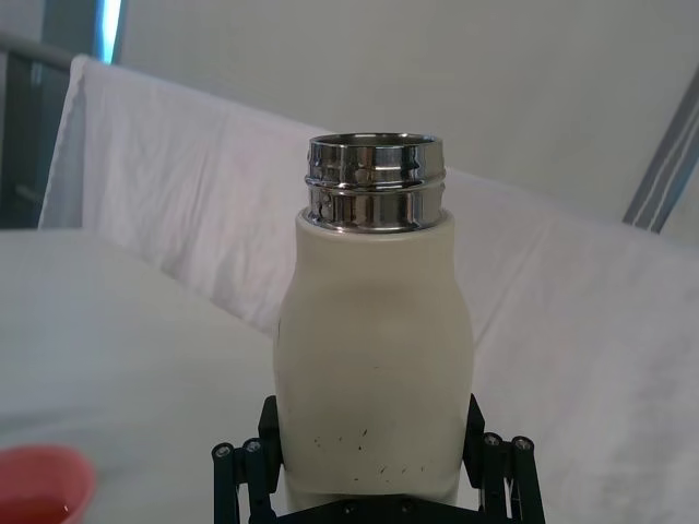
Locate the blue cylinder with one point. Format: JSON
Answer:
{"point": null}
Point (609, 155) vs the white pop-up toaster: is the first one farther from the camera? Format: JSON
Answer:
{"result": null}
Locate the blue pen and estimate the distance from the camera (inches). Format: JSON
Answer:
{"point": null, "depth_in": null}
How far is the thermos from me, looking through this camera? I need it in inches. Format: JSON
Answer:
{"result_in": 4.9}
What's the distance to point (34, 176) from the camera position? I need it in inches. Format: JSON
Answer:
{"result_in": 44.3}
